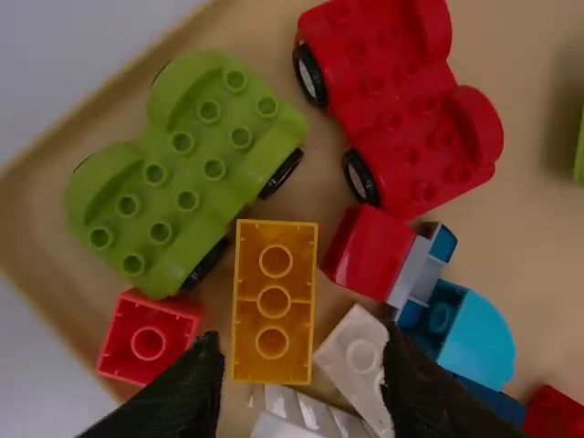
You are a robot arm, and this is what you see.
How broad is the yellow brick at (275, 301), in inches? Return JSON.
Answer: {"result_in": 1.2}
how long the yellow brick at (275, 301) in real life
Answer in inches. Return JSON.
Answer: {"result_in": 2.5}
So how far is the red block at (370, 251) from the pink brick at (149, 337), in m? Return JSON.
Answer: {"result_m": 0.096}
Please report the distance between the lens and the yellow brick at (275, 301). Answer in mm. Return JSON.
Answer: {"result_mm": 142}
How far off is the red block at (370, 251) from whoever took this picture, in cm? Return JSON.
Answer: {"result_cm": 14.1}
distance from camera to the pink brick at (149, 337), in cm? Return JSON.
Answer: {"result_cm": 14.3}
